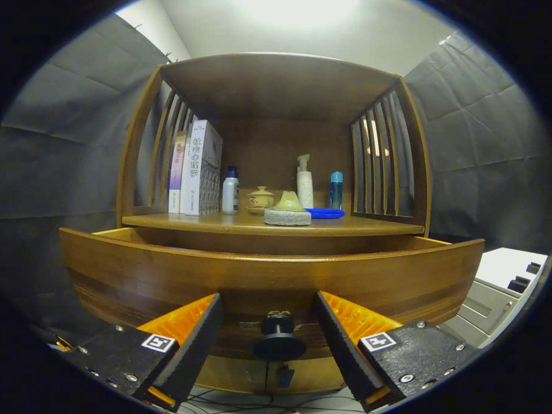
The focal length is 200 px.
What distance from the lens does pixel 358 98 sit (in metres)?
0.423

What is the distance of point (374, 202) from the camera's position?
1.536ft

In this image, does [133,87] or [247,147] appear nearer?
[247,147]

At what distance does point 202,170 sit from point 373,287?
39.6cm

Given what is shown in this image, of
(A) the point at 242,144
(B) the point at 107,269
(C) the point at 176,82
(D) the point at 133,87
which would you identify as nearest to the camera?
(B) the point at 107,269

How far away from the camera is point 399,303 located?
145 mm

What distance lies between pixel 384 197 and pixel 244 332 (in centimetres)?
42.8

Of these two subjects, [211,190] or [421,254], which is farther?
[211,190]

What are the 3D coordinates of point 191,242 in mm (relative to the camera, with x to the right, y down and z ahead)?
(-146, 70, 315)

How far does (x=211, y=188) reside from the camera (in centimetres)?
47.7

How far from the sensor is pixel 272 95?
45.1 centimetres

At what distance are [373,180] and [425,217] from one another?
225 millimetres

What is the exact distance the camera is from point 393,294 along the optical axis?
144 millimetres

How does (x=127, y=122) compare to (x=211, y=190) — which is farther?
(x=127, y=122)

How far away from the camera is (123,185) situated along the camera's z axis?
257 millimetres

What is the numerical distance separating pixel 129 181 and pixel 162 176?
13.2 cm

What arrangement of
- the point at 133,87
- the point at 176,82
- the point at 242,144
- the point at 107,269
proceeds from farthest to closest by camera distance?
1. the point at 133,87
2. the point at 242,144
3. the point at 176,82
4. the point at 107,269

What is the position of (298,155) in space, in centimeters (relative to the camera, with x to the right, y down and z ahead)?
(7.2, -19.1, 61.4)

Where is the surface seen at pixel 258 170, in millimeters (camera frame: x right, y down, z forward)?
(-54, -132, 606)

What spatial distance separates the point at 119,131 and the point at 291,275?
1083mm

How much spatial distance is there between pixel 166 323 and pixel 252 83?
521mm

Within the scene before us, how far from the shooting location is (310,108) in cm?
52.0

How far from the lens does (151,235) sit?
29.1 cm
